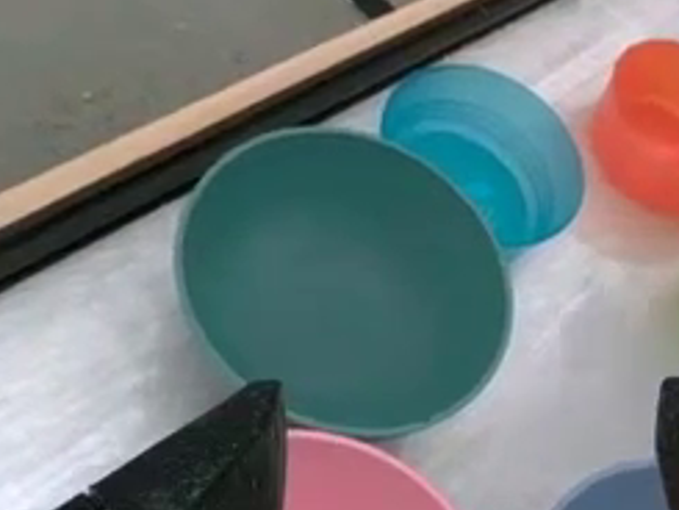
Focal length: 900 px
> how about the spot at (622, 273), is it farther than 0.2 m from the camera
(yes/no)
Yes.
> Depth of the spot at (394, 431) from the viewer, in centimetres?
~36.9 cm.
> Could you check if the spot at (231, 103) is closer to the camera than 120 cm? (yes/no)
Yes.
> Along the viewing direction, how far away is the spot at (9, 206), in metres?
~0.433 m.
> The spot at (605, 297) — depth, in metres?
~0.523 m.
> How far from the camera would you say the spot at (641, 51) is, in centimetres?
~58.5 cm.
